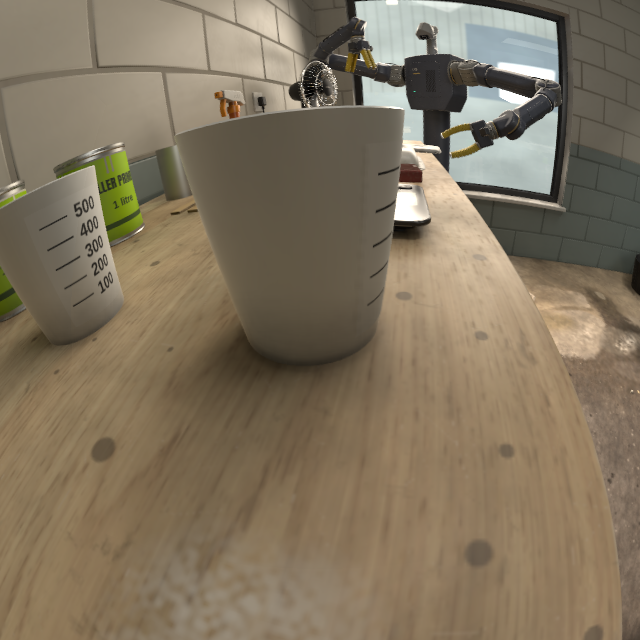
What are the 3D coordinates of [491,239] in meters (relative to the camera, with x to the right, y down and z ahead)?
(0.170, -0.080, 0.275)

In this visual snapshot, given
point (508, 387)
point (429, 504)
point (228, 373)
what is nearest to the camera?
point (429, 504)

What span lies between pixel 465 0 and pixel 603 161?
1566 mm

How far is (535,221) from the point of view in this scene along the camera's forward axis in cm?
200.2

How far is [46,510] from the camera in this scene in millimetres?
87

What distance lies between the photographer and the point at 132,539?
8.5 centimetres

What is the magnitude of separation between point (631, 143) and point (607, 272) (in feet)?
3.776

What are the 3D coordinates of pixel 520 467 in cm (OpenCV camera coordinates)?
(7.9, 5.8, 9.8)

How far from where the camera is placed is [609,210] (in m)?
1.705

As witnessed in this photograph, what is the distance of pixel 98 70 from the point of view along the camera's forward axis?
37.8 centimetres

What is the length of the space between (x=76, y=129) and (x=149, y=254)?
38.2cm

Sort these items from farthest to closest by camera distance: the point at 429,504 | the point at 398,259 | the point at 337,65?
the point at 337,65, the point at 398,259, the point at 429,504

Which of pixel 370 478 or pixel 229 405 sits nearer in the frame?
pixel 370 478

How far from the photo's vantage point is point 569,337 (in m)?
1.394

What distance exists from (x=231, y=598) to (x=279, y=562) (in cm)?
2.1

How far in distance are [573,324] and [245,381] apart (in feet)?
6.703

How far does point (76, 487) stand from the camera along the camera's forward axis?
0.100m

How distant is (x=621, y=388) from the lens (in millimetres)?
1045

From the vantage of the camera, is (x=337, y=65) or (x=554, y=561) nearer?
(x=554, y=561)

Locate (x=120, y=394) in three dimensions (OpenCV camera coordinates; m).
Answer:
(-0.110, 0.041, 0.148)

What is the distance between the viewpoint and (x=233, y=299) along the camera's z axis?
0.498 ft

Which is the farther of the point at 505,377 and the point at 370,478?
the point at 505,377

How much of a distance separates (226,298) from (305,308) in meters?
0.106
